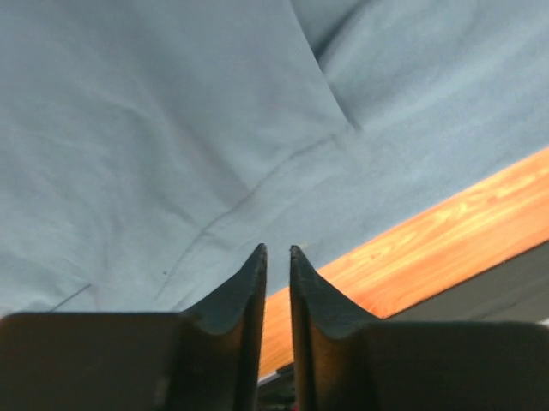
Between the point at <87, 58> and the point at <332, 339>, the greater distance from the camera belongs to the point at <87, 58>.
Measured from the camera, the point at <420, 170> is 194 mm away.
The distance from the camera to the point at <234, 99> is 153 mm.
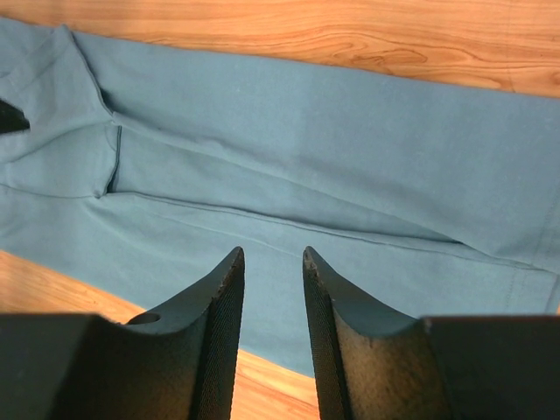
Between the point at <169, 201> and the point at <47, 215>, the greater distance from the camera belongs to the point at <47, 215>.
Measured from the camera, the point at <249, 261> is 316 mm away.
The distance from the camera to the point at <122, 317> is 395 mm.
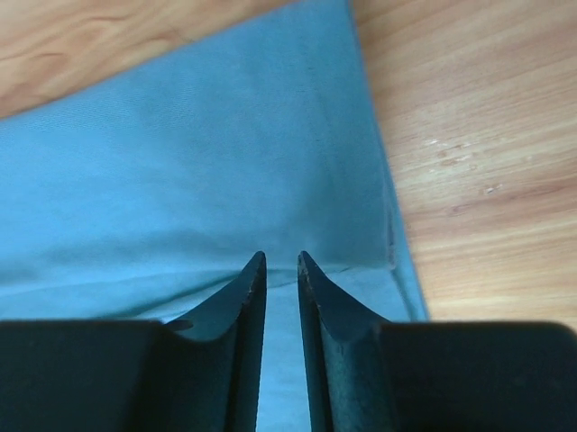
Between the point at <59, 287> and the point at <320, 138>, the greater distance from the camera belongs to the point at <59, 287>.
Measured from the camera, the point at <128, 390> is 31 mm away.
The distance from the camera to the point at <129, 97> is 156 mm.
